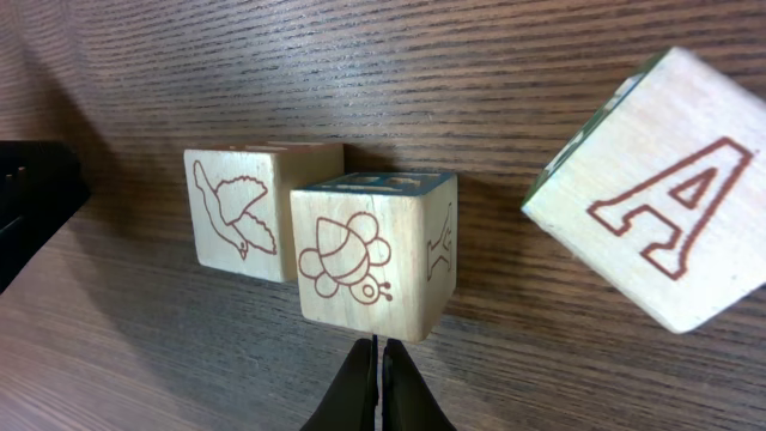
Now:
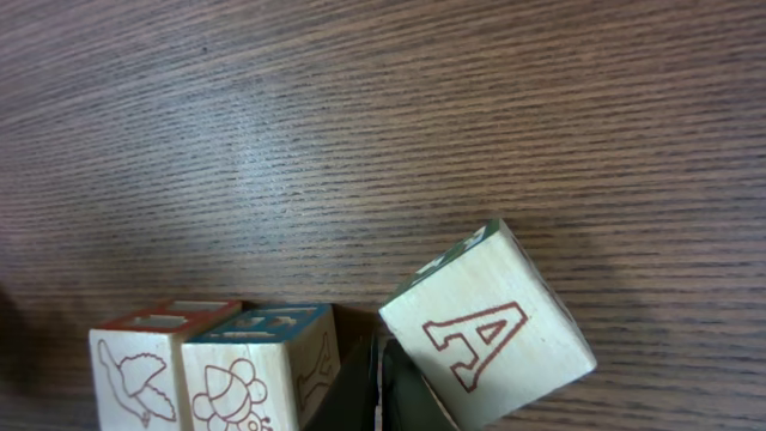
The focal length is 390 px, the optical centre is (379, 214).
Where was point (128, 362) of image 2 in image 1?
[225, 186]
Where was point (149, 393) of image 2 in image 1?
[247, 221]
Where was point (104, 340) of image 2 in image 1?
[200, 161]
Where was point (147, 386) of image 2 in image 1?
[246, 213]
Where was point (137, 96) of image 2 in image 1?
out of view
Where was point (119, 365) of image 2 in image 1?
[215, 190]
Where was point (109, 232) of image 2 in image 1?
[196, 64]
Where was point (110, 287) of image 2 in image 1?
[199, 128]
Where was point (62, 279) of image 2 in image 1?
[151, 119]
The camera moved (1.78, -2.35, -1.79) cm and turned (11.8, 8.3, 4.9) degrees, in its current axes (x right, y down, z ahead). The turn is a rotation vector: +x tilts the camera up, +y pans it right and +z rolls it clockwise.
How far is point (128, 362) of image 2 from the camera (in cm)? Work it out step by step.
In image 1: (225, 186)
Lens distortion: small
With the camera's turn undone = (225, 186) rotated by (-11.8, -8.3, -4.9) degrees = (155, 285)
Disparity in y = 285 - 362 = -77 px
Pixels from centre = 285 - 214 = 71 px
Depth = (focal length * move down - pixels from centre * move ahead) / disparity = (390 * (-2.35) - 71 * (-1.79)) / (-77) = (-916.5 - (-127.09)) / (-77) = -789.41 / (-77) = 10.3 cm
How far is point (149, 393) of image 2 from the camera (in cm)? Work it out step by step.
In image 1: (247, 221)
Lens distortion: small
With the camera's turn undone = (247, 221) rotated by (-11.8, -8.3, -4.9) degrees = (180, 321)
Disparity in y = 321 - 393 = -72 px
Pixels from centre = 321 - 214 = 107 px
Depth = (focal length * move down - pixels from centre * move ahead) / disparity = (390 * (-2.35) - 107 * (-1.79)) / (-72) = (-916.5 - (-191.53)) / (-72) = -724.97 / (-72) = 10.1 cm
